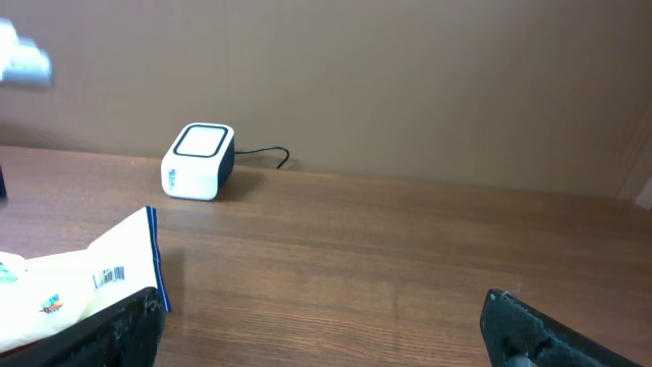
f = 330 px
<question>If the photo were flipped horizontally, which side would the printed barcode be on, right or left?</question>
<answer>right</answer>
<question>Suppose the image is rotated 180 degrees. Which of the white barcode scanner or the printed barcode would end up nearer the bottom edge?</question>
<answer>the white barcode scanner</answer>
<question>Would a stick that only spans the distance from the camera to the white barcode scanner be long enough to touch the printed barcode from the camera?</question>
<answer>yes</answer>
<question>If a sensor reports each object's distance from the lens in meters, which reading would be lower, the white barcode scanner or the printed barcode?</question>
<answer>the printed barcode</answer>
<question>Suppose a fan blew on the white barcode scanner from the side that faces the centre of the picture. Which way would it get pushed, left or right?</question>
<answer>left</answer>
